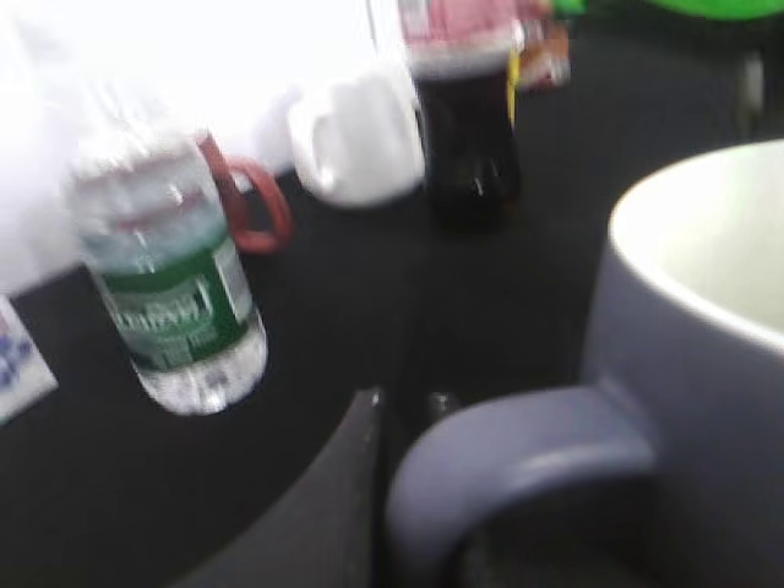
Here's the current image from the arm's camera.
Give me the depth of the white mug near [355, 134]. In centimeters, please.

41

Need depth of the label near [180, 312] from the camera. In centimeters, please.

24

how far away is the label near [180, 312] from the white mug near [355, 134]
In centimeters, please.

21

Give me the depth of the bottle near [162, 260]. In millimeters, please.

233

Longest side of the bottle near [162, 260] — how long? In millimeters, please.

132

